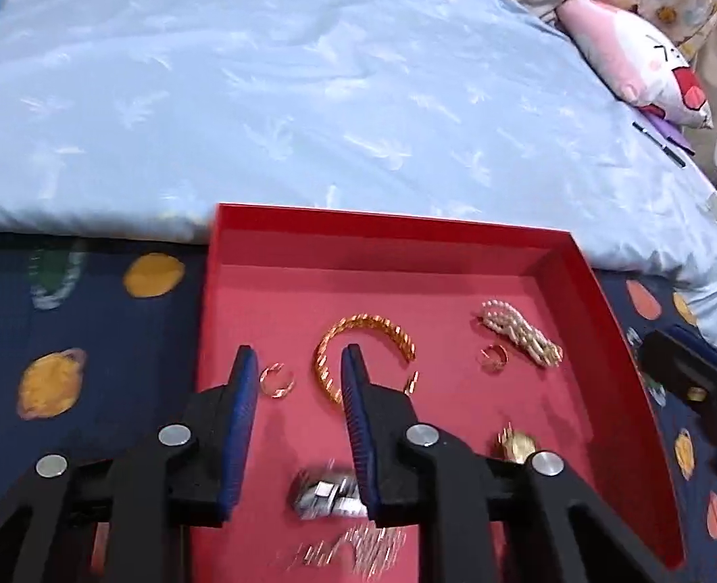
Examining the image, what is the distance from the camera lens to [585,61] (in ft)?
2.47

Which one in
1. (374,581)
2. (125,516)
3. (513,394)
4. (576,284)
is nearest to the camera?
(125,516)

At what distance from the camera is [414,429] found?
0.08m

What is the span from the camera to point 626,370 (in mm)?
217

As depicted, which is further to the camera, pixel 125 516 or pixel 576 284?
pixel 576 284

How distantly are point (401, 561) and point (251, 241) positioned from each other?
0.19 meters

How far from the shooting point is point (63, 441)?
0.504 ft

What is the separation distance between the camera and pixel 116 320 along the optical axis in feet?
0.65

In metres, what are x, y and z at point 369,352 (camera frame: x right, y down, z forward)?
(0.006, 0.034, 0.230)

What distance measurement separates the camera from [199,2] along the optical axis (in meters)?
0.40

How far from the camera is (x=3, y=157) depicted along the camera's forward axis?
0.611 ft

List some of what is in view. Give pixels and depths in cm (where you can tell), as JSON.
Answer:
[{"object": "silver watch", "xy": [325, 492], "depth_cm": 16.8}, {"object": "red tray", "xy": [555, 262], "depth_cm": 28.1}, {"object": "pale blue quilt", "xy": [270, 78], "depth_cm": 31.2}, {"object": "twisted gold bangle", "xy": [361, 350]}, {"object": "smaller ring", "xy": [276, 381]}, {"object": "dark planet-print cloth", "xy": [54, 350], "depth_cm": 17.7}]

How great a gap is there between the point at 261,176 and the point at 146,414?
15.3 cm

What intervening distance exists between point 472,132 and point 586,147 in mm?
194

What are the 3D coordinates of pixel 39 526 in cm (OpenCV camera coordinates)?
(-4.8, 4.0, 4.3)

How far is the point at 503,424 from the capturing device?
0.741ft

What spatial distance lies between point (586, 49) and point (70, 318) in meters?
1.06

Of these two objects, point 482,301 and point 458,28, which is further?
point 458,28
